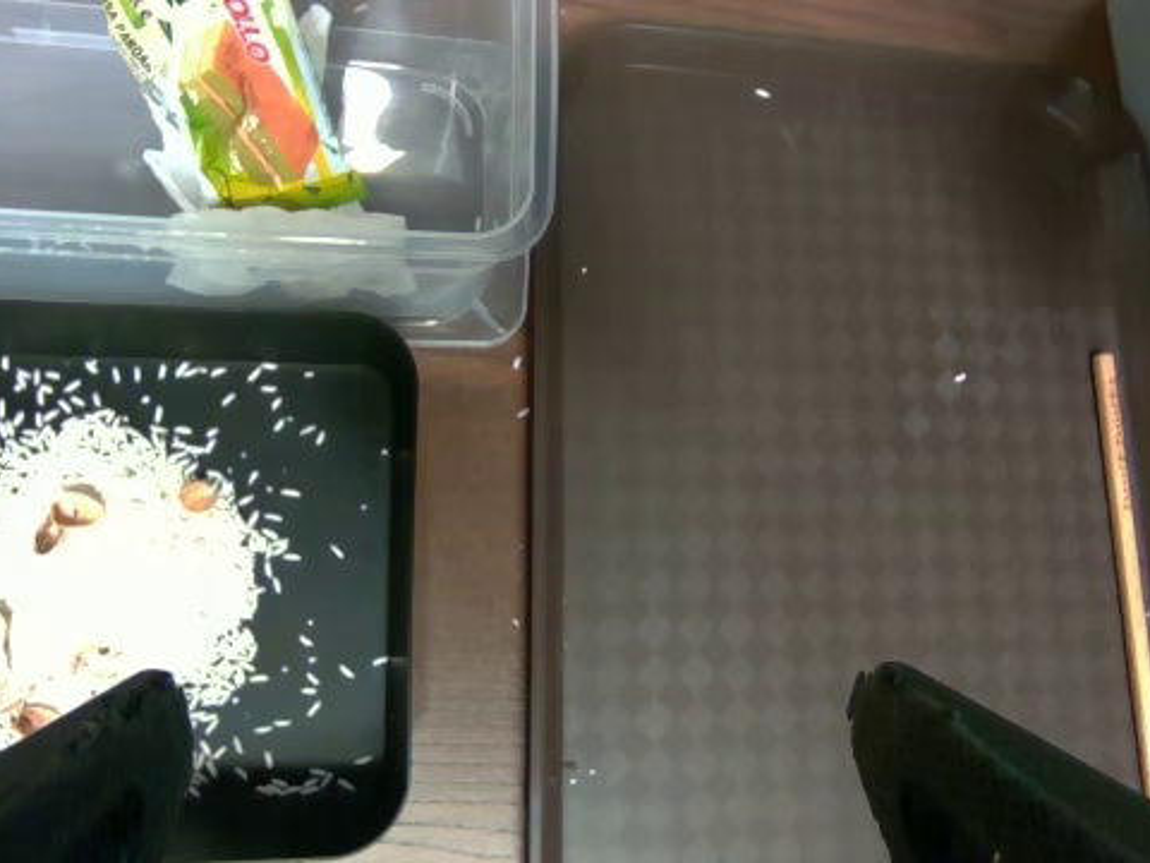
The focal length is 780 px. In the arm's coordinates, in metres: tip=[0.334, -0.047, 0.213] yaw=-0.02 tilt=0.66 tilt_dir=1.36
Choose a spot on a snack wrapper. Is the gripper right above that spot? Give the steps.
Snack wrapper: pixel (214, 51)
Where the gripper would land: (431, 620)
Gap right in the image ≈ -0.080 m
Gap up in the image ≈ 0.182 m
Image right, in the arm's axes = (cos(yaw), sin(yaw)) = (cos(-0.02), sin(-0.02)) = (1.000, -0.020)
Image up, in the arm's axes = (-sin(yaw), cos(yaw)) = (0.020, 1.000)
Move = gap right × image right + gap up × image up = -0.080 × (1.000, -0.020) + 0.182 × (0.020, 1.000) = (-0.076, 0.184) m
Target = tip + move = (0.334, -0.047) + (-0.076, 0.184) = (0.258, 0.137) m
Distance to move = √((-0.076)² + 0.184²) = 0.199 m
Lined up (within 0.02 m)? 0.199 ≥ 0.02, so no
